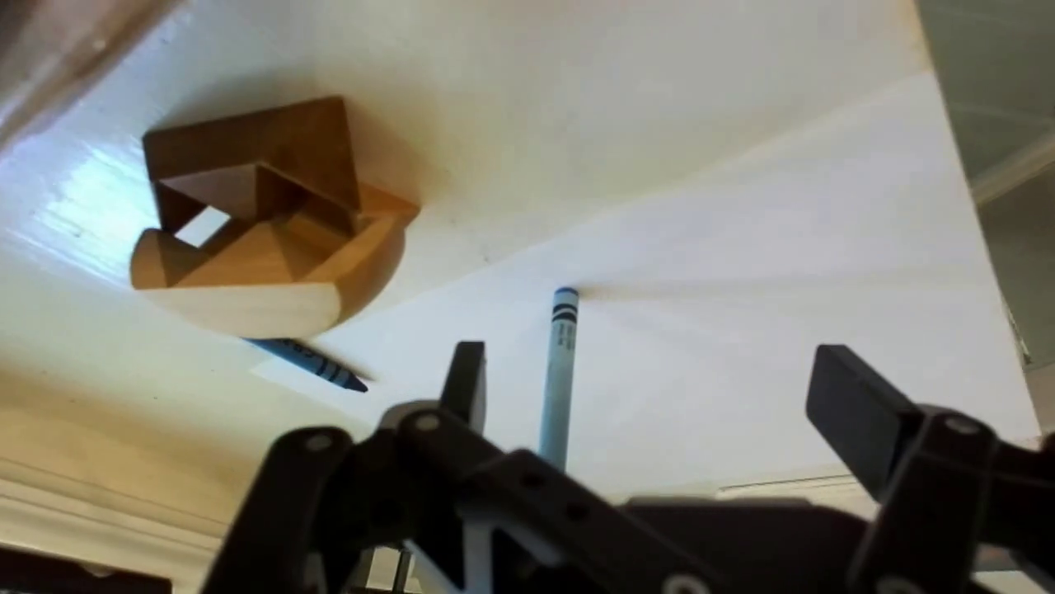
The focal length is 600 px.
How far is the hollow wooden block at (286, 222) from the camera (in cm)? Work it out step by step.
Actual size: about 7.1 cm
Opposite edges: (133, 252), (403, 200)
Size in the image = sqrt((403 - 133)^2 + (252 - 200)^2) = 275 px
Depth = focal length * actual size / size in the image = 600 * 7.1 / 275 = 15.5 cm
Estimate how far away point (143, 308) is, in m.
0.245
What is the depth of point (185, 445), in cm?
37.9
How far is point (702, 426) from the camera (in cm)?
28.1
